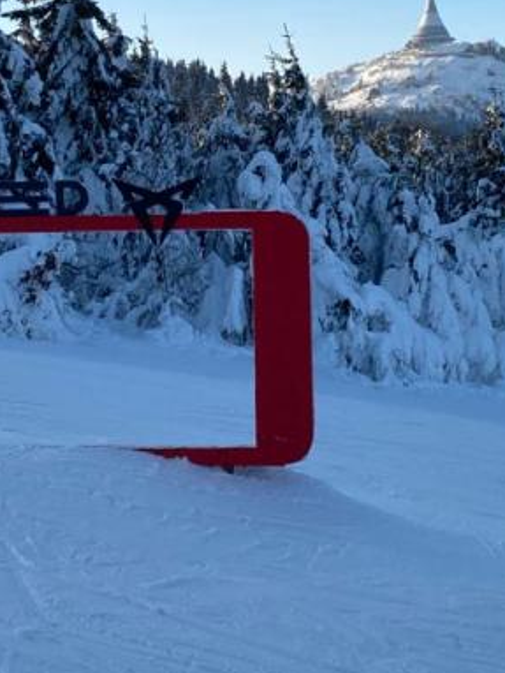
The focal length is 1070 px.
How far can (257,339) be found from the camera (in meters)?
6.50

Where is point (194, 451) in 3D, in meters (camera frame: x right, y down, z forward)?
(-0.34, 0.66, 6.43)

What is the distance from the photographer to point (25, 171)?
21.9 m

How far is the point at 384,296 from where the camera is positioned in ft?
72.2

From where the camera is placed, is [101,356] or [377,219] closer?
[101,356]

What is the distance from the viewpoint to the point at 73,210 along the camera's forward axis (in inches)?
258

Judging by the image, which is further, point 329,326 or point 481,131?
point 481,131

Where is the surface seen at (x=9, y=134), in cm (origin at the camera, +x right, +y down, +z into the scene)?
(-501, -413, 2178)

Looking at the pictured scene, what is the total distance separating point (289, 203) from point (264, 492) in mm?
16835

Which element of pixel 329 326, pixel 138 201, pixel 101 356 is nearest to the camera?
pixel 138 201

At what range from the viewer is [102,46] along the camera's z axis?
24.5 meters

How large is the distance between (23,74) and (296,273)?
16990mm

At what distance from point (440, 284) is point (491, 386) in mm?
2566

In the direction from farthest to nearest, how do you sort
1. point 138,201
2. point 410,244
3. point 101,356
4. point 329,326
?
point 410,244, point 329,326, point 101,356, point 138,201

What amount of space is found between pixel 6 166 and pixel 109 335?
159 inches

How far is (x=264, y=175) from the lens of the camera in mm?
21971

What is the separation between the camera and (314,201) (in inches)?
1037

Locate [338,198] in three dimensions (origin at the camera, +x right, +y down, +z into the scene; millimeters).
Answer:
(2173, -3472, 26877)

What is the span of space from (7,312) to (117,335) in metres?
3.55

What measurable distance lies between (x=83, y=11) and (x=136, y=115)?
21.5 feet

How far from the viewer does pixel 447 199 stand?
172ft

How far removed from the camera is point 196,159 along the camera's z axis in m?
32.6

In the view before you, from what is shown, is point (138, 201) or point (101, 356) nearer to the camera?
point (138, 201)
